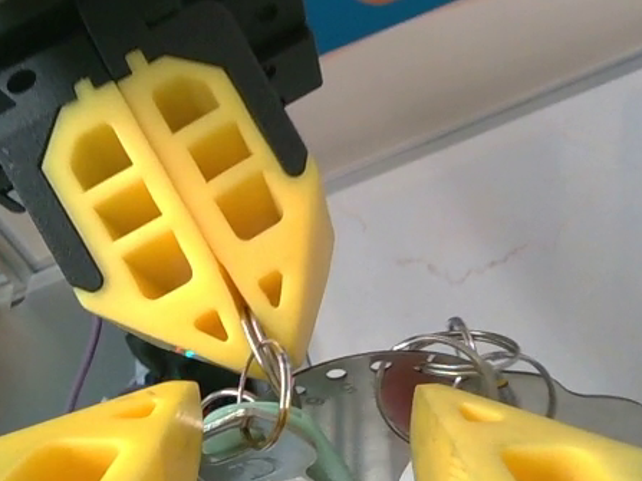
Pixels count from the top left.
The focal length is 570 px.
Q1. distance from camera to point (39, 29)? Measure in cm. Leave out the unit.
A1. 10.8

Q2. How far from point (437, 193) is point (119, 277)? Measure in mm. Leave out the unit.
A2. 567

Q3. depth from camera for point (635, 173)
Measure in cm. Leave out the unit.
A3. 57.4

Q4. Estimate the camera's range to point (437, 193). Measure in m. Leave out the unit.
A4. 0.639

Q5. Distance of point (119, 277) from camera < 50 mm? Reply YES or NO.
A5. NO

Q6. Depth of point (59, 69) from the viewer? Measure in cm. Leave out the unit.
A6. 10.5

